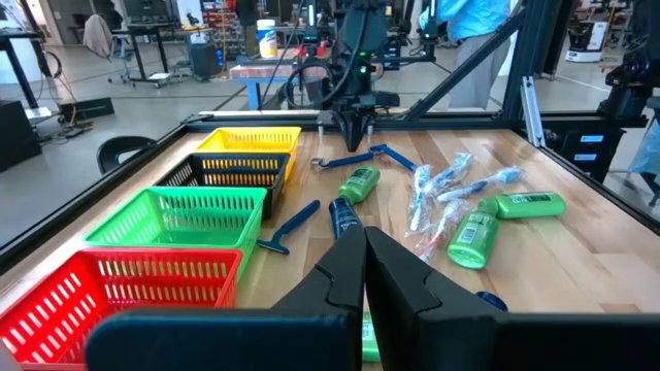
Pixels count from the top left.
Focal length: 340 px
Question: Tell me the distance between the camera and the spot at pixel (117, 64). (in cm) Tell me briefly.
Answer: It's about 514.3 cm away.

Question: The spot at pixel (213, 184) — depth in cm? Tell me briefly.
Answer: I'd estimate 51.6 cm.

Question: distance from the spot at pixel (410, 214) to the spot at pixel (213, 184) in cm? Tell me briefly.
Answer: approx 29.9 cm

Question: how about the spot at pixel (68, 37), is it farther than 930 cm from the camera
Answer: no

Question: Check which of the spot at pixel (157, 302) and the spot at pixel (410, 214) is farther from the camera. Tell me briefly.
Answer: That's the spot at pixel (410, 214).

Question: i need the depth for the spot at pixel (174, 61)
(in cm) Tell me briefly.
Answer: Depth: 482.4 cm.

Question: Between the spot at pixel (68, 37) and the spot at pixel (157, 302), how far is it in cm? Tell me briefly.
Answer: Roughly 587.5 cm.

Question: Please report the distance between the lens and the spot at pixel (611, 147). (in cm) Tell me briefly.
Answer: Somewhere near 72.2 cm.

